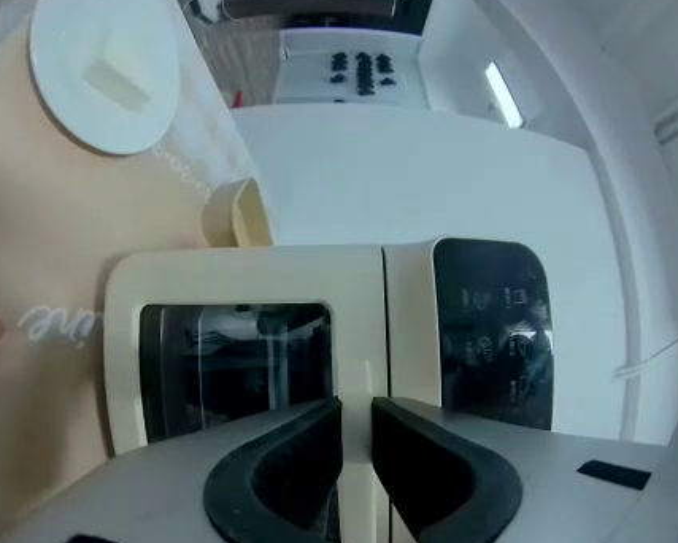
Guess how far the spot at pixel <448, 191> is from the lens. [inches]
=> 26.6
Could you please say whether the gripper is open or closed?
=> It is slightly open.
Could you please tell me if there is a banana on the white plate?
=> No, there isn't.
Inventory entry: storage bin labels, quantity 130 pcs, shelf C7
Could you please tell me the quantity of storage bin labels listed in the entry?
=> The listed quantity is 130 pcs.
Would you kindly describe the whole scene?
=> A cream-coloured appliance that looks like a toy or small microwave, with a dark window and a black panel, sits on a white and tan surface. A white plate holding a pale block is at the upper left, with a small yellowish container nearby. Two black gripper fingers reach in from the bottom, and a bright light shows at the upper right.
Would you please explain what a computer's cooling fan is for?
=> It moves air through the computer to keep its parts from overheating.
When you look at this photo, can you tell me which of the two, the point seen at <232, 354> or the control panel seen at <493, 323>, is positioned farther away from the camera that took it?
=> point seen at <232, 354>
